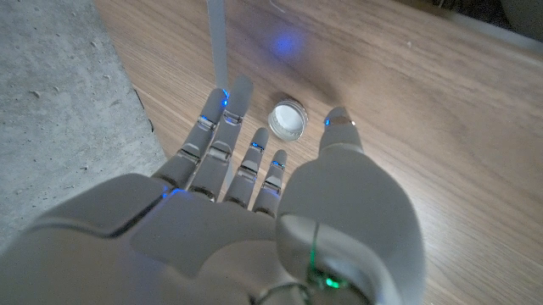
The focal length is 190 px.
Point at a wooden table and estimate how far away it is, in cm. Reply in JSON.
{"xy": [440, 127], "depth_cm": 12.6}
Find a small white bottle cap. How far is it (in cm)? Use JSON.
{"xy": [288, 120], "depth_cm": 18.8}
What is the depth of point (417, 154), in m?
0.15
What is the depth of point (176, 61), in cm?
23.6
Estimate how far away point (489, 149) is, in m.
0.12
